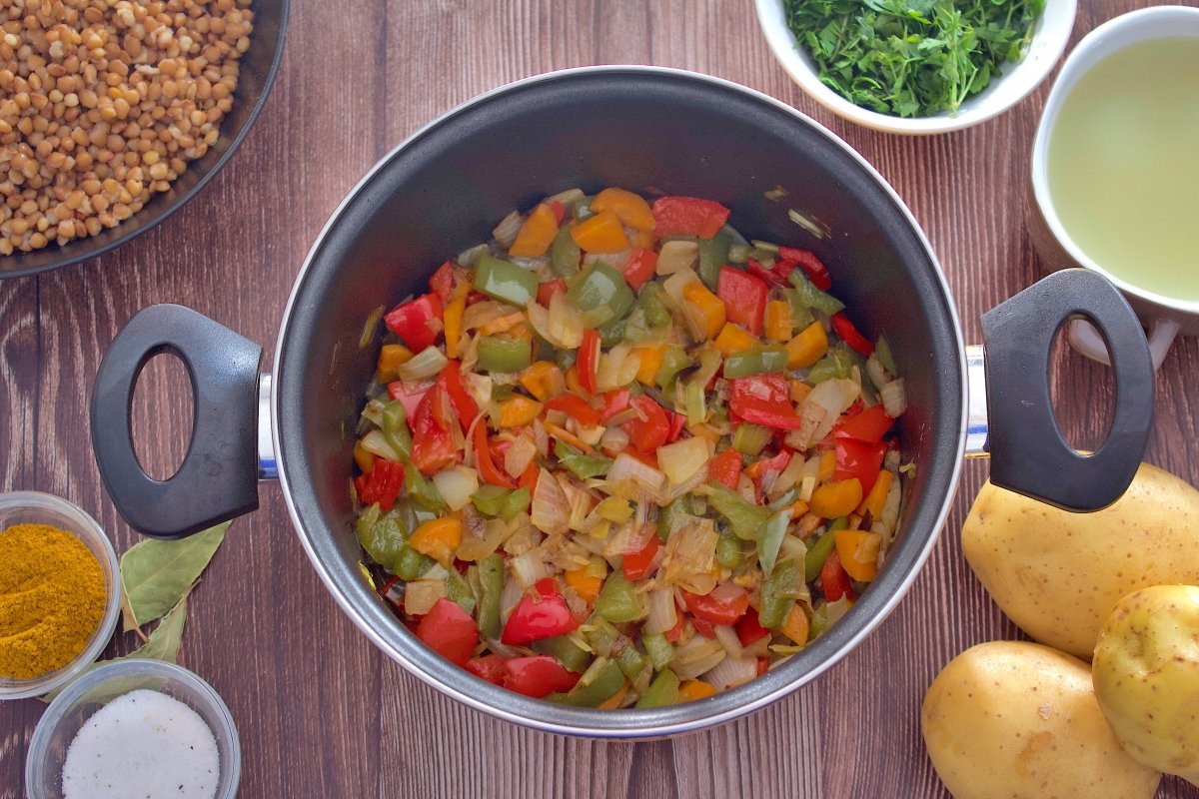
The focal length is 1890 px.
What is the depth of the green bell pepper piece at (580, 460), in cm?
74.9
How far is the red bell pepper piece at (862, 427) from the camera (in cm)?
74.3
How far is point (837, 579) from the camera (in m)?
0.741
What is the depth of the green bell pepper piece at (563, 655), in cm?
73.8
